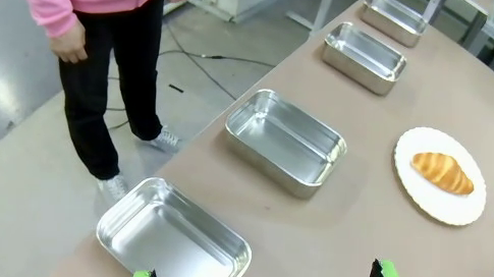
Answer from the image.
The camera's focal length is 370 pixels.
Does the left half of the photo contain less or more of the croissant than the right half? -> less
If the camera swivels sideways, in which direction, right or left, does the white plate @ (450, 208) get centred before it is lost? -> right
If the photo were rotated 180 degrees, which side would the croissant end up on, left or right? -> left
